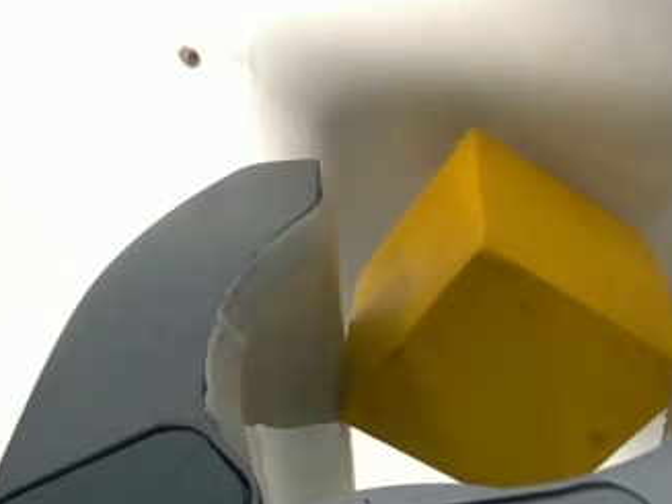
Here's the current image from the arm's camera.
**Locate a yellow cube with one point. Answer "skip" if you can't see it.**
(x=520, y=321)

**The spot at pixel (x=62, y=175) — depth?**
18.8 centimeters

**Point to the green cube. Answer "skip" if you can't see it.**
skip

